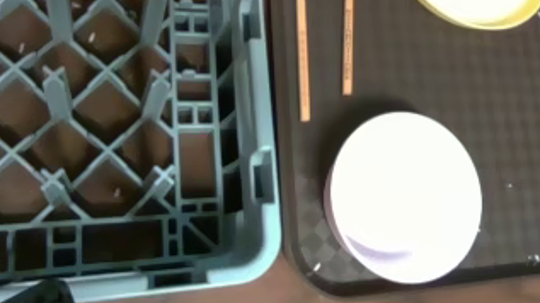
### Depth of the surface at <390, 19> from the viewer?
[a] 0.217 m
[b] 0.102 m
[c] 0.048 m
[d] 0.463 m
[d] 0.463 m

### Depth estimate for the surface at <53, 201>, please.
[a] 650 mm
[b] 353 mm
[b] 353 mm

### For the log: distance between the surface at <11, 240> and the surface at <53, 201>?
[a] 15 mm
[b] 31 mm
[b] 31 mm

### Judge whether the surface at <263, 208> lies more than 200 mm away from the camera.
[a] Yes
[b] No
[a] Yes

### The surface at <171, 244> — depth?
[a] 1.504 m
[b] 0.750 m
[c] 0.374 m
[c] 0.374 m

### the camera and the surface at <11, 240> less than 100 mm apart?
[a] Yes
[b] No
[b] No

